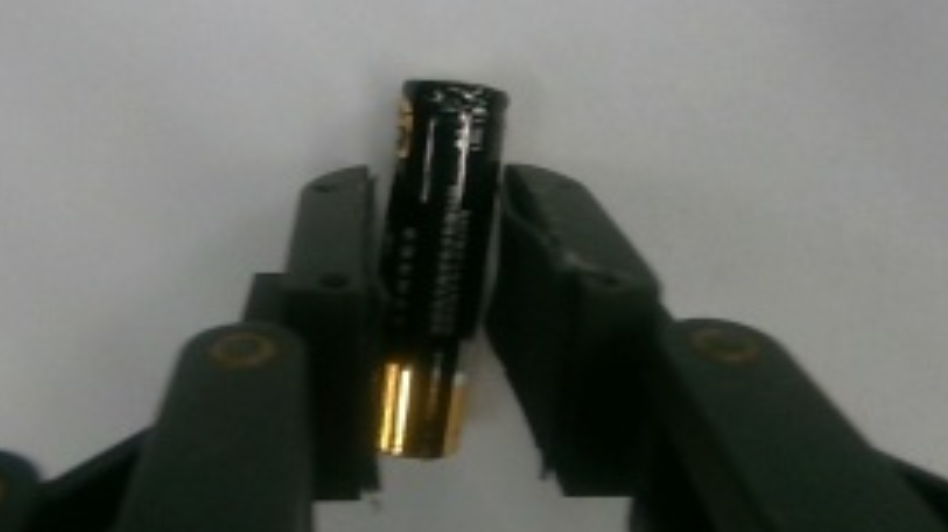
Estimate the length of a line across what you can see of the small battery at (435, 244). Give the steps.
Real size ≈ 4.5 cm
Opposite edges: (408, 456), (456, 85)
Apparent size = √((456 − 408)² + (456 − 85)²) = 374 px
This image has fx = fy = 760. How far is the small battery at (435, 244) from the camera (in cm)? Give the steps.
Depth = focal length × real size / apparent size = 760 × 4.5 / 374 = 9.1 cm
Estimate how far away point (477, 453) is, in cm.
11.3
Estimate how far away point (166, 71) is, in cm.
10.8
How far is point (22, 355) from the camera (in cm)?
11.5
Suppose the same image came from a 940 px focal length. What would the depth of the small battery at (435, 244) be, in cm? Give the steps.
Depth = focal length × real size / apparent size = 940 × 4.5 / 374 = 11.3 cm
